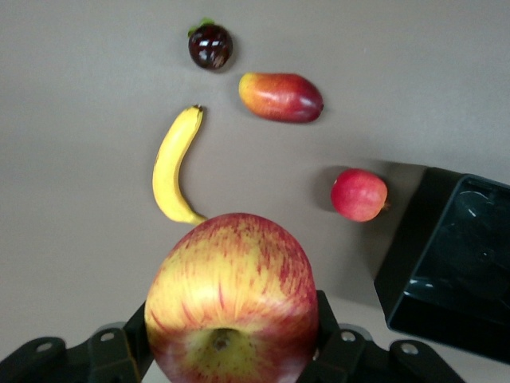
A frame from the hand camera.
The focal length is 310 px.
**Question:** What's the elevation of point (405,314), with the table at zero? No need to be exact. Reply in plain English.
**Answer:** Relative to the table, the height of point (405,314) is 63 mm.

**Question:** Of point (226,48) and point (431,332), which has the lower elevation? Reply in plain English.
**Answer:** The one that's lower is point (226,48).

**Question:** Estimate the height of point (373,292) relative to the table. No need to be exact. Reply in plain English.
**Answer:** Measured up from the table, point (373,292) is at 0 mm.

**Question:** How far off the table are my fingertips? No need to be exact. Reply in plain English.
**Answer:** The fingertips are 350 mm off the table.

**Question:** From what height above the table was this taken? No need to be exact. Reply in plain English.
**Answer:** The camera is 491 mm above the table.

